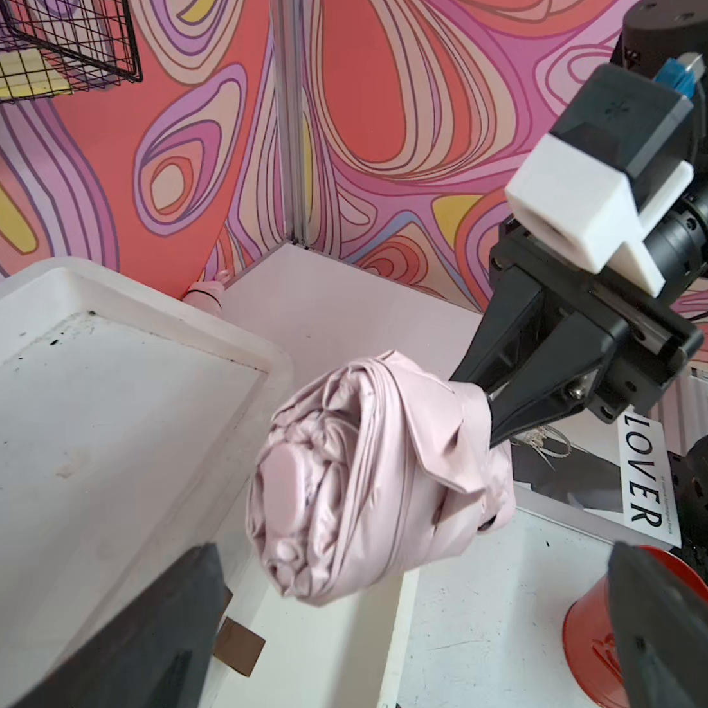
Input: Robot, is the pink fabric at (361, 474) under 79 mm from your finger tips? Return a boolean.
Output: true
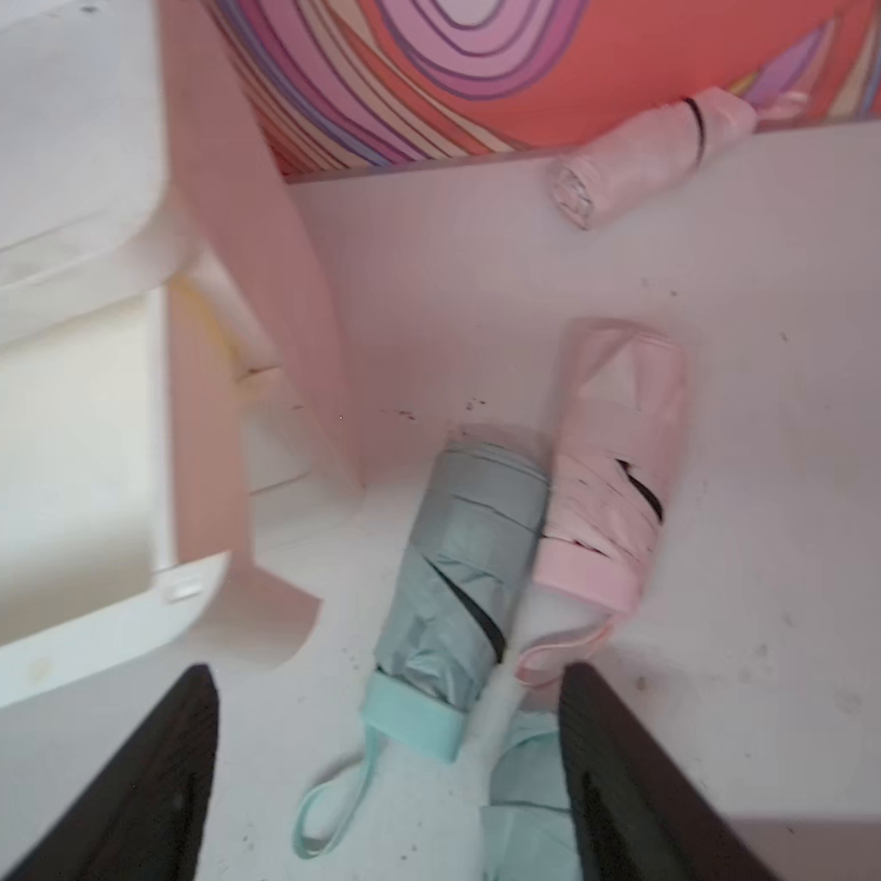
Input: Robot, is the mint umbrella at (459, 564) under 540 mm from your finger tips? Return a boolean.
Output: true
